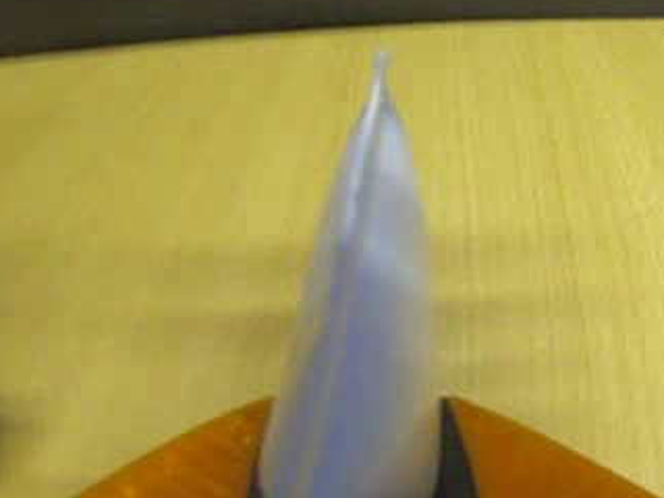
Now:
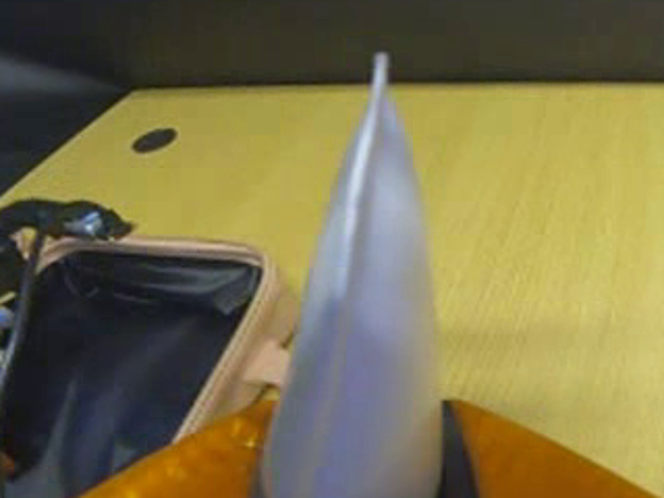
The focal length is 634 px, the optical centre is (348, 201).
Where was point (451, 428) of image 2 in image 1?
on the gripper
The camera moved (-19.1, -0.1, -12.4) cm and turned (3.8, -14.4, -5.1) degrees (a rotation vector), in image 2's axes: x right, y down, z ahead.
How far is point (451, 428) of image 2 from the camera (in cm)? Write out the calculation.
In image 1: it moves with the camera, so can't triangulate
Depth by eye ≈ 13.3 cm
